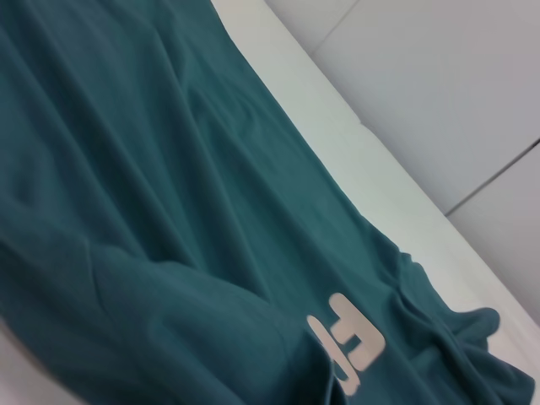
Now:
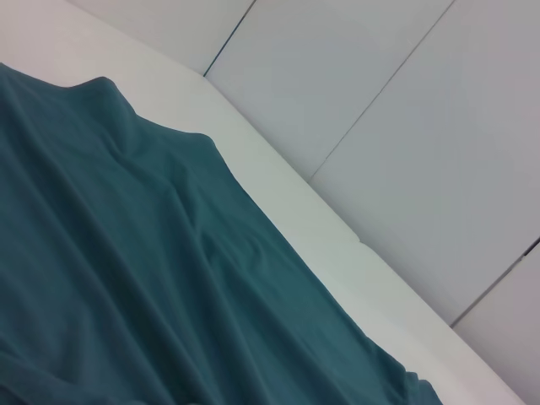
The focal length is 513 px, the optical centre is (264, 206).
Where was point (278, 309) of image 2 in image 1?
[269, 177]
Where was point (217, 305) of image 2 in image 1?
[201, 162]
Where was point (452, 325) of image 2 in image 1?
[447, 214]
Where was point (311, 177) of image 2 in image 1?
[315, 51]
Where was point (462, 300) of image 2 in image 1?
[460, 191]
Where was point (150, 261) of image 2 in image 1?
[125, 107]
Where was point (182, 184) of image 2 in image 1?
[168, 32]
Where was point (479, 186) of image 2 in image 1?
[497, 70]
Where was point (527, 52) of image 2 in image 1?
out of view
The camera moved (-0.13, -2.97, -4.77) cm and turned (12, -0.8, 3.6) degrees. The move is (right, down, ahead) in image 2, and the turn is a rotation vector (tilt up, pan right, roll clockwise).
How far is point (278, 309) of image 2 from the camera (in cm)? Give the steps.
Match in image 1: (269, 177)
Lens distortion: small
With the camera's turn undone = (269, 177) rotated by (-12, 0.8, -3.6) degrees = (278, 285)
Shift in y = 285 - 309 = -24 px
Pixels from centre = 285 - 206 = 79 px
Depth = (focal length * move down - pixels from centre * move ahead) / shift = (513 * (-2.97) - 79 * (-4.77)) / (-24) = (-1523.61 - (-376.83)) / (-24) = -1146.78 / (-24) = 47.8 cm
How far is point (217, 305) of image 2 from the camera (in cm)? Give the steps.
Match in image 1: (201, 162)
Lens distortion: small
With the camera's turn undone = (201, 162) rotated by (-12, 0.8, -3.6) degrees = (209, 274)
Shift in y = 274 - 305 = -31 px
Pixels from centre = 274 - 206 = 68 px
Depth = (focal length * move down - pixels from centre * move ahead) / shift = (513 * (-2.97) - 68 * (-4.77)) / (-31) = (-1523.61 - (-324.36)) / (-31) = -1199.25 / (-31) = 38.7 cm
